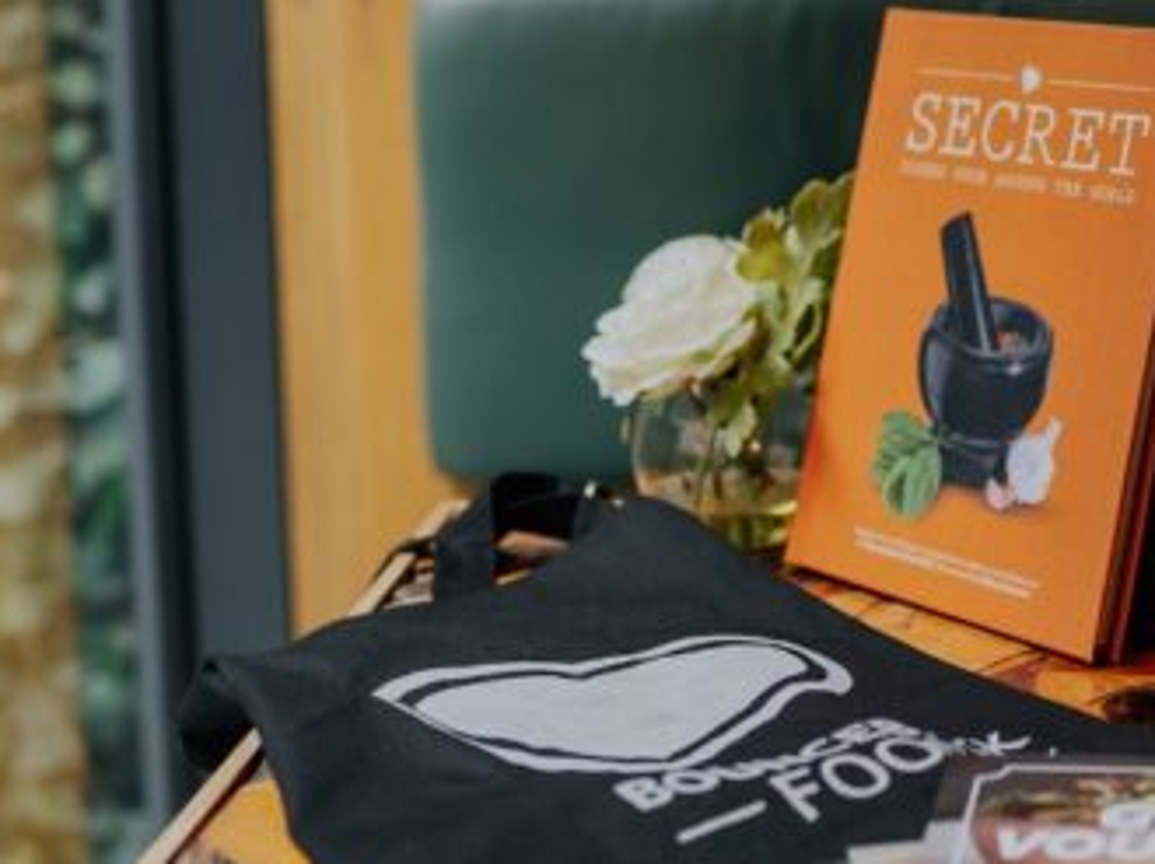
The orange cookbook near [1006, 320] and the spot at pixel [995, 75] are 0.11m apart.
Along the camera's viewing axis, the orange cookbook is 1.41m out.
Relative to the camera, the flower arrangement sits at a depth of 1.48m.
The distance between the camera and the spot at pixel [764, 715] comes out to 1.25m.
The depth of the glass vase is 1.51m.
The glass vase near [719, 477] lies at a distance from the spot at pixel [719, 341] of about 0.07m.
